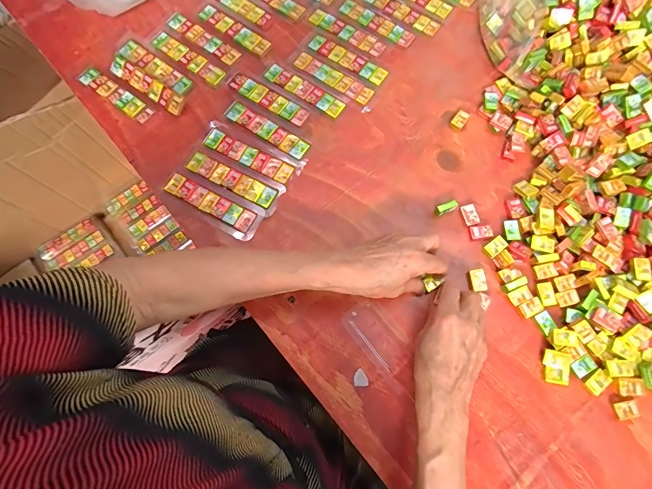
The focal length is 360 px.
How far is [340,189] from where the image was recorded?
0.456 m

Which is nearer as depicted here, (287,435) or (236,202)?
(287,435)

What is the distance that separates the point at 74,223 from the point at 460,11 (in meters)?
0.854

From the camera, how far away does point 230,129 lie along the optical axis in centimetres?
47.8

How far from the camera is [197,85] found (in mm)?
506

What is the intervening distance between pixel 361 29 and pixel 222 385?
516 mm

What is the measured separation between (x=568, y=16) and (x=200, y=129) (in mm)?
501

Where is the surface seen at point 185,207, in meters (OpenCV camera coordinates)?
(-0.171, -0.046, 0.451)

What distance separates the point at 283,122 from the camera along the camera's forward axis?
1.590 feet

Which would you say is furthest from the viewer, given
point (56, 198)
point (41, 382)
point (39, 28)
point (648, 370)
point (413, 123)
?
point (56, 198)

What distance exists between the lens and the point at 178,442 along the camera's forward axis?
0.261 metres

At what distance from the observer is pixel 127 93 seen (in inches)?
19.66

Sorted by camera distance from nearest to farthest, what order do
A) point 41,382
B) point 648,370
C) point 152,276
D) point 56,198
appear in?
point 41,382, point 152,276, point 648,370, point 56,198

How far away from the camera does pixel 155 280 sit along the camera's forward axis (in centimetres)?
32.1

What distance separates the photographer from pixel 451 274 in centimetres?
41.5

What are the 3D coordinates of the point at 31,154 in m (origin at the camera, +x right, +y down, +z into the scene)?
(-0.501, -0.153, 0.642)

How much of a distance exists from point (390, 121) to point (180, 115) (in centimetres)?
28.0

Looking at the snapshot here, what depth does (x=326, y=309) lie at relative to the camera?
414 millimetres

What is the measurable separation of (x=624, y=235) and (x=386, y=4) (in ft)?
1.464

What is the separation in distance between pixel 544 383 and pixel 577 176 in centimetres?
23.8

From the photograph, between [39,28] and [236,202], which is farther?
[39,28]

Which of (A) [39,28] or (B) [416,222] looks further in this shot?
(A) [39,28]

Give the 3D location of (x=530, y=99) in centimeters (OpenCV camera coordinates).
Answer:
(25.6, -18.0, 44.1)
